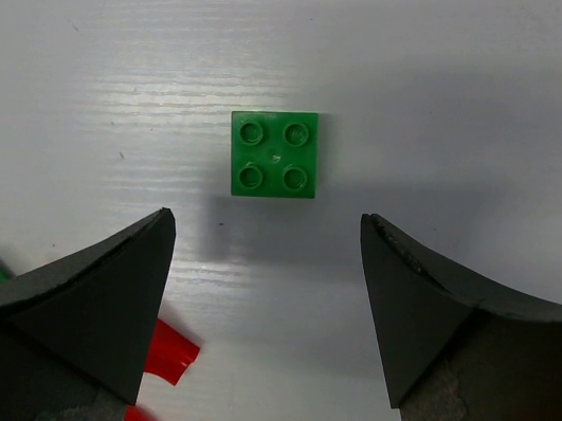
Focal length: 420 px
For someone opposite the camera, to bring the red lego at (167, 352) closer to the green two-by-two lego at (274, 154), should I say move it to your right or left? left
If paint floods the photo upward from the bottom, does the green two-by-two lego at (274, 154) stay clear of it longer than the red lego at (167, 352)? yes
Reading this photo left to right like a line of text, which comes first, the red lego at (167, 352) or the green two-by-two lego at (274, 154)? the red lego
